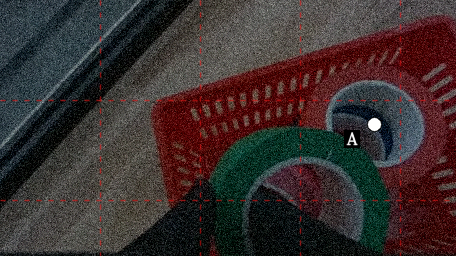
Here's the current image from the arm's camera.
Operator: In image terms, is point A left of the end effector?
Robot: no
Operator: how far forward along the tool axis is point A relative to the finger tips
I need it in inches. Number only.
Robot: 2.3
